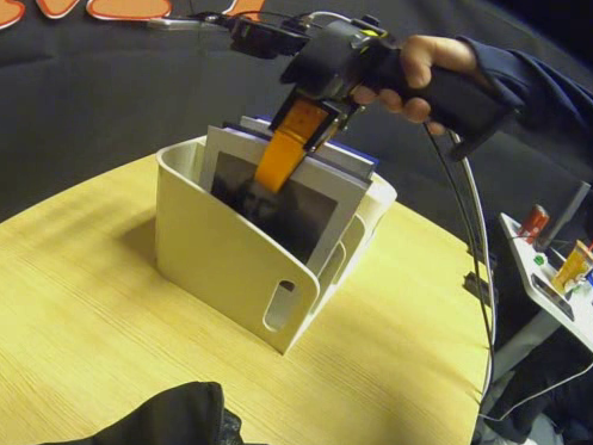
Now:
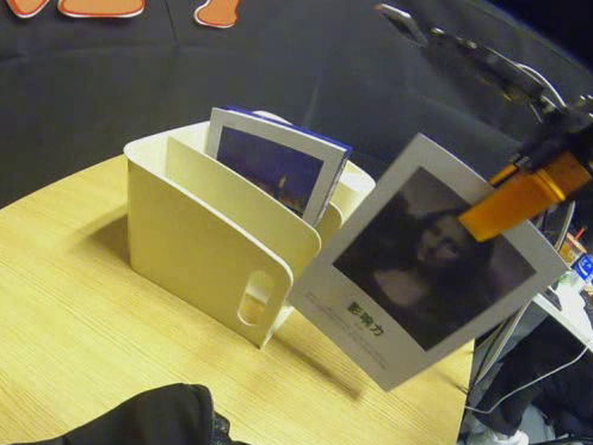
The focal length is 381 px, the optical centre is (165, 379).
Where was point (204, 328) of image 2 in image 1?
[229, 333]
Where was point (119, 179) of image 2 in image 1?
[147, 183]
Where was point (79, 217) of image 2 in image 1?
[106, 219]
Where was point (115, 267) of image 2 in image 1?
[141, 271]
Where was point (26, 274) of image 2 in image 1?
[54, 276]
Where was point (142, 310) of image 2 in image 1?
[169, 314]
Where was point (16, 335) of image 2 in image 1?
[44, 336]
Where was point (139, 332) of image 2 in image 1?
[166, 335]
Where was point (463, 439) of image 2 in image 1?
out of view
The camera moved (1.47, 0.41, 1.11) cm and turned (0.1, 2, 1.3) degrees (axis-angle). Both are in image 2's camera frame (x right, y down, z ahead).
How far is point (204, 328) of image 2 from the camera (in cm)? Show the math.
Match in image 1: (229, 333)
Lens distortion: too large to triangulate
Estimated depth ≈ 46.1 cm
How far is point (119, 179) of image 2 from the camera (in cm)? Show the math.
Match in image 1: (147, 183)
Lens distortion: too large to triangulate
Estimated depth ≈ 62.6 cm
